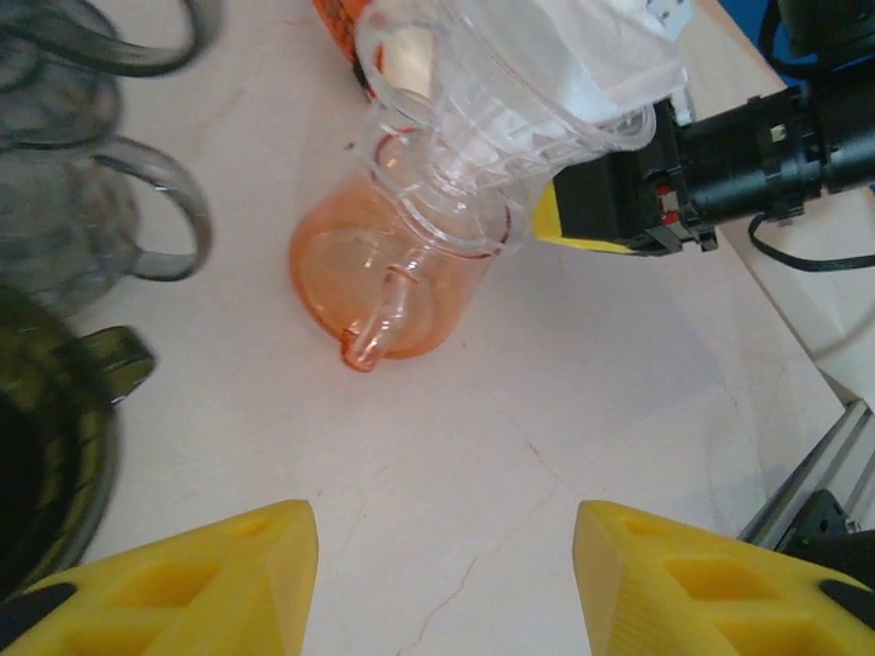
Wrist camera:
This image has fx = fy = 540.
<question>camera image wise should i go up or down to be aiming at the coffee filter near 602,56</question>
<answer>Up.</answer>
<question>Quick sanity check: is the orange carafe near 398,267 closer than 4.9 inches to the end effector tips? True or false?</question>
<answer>False.</answer>
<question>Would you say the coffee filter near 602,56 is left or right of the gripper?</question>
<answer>Right.</answer>
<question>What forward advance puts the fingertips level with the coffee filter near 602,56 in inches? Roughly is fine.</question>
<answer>Approx. 5 inches.</answer>
